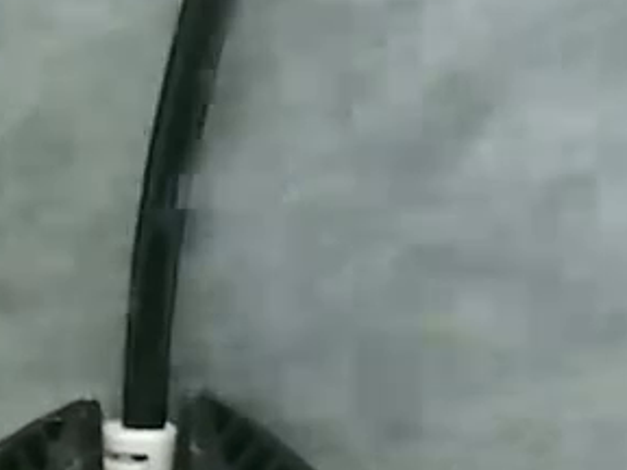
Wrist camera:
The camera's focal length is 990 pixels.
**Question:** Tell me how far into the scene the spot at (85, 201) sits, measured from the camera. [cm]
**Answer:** about 11.4 cm

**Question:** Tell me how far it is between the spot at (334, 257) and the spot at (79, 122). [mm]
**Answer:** about 33 mm

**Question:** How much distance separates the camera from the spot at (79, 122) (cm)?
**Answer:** about 11.1 cm

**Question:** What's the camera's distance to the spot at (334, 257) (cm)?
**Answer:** about 11.5 cm

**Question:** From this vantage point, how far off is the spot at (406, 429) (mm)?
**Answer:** about 123 mm

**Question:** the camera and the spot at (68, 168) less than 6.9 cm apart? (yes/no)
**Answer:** no

